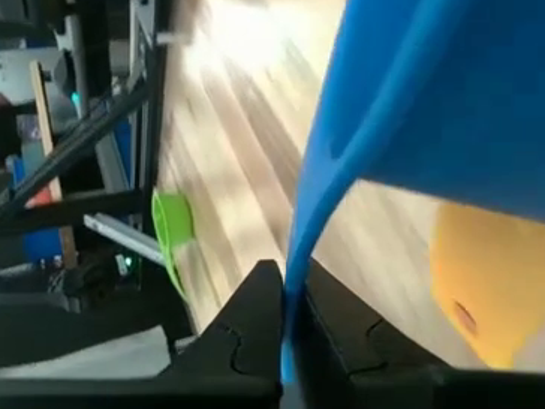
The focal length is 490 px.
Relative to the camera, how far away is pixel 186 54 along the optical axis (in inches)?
18.44

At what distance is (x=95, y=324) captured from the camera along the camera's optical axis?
2.33m

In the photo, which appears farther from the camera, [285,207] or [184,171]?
[184,171]

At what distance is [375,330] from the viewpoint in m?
0.07

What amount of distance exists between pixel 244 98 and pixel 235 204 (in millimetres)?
97

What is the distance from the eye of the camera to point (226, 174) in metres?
0.42

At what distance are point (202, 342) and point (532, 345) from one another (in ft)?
0.47

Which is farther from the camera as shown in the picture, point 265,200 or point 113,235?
point 113,235

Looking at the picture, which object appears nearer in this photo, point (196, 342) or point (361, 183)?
point (196, 342)

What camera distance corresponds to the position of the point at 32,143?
266.4 centimetres

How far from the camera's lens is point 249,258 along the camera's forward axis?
0.41m

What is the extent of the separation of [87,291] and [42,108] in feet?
6.70

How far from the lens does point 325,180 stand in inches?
2.87

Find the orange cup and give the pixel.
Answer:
(518, 286)

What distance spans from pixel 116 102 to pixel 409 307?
0.47m

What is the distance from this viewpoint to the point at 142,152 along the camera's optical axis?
2.163 ft

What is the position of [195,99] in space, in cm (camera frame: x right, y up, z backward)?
(-7.5, 10.1, -46.4)

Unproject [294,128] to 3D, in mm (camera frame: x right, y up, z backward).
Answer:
(12, 46, -295)
